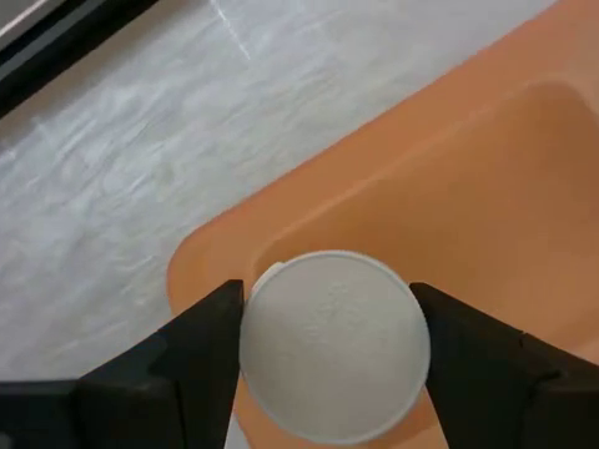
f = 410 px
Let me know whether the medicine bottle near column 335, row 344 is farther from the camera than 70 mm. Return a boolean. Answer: True
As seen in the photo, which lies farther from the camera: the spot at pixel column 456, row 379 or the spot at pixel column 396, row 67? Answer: spot at pixel column 396, row 67
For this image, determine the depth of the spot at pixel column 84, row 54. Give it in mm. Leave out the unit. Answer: 224
